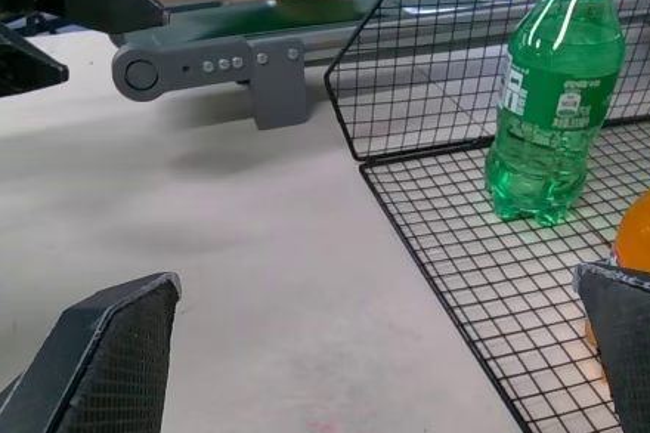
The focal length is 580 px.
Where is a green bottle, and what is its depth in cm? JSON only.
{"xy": [568, 45], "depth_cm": 30.1}
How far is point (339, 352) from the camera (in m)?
0.291
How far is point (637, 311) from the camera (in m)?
0.084
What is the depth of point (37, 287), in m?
0.338
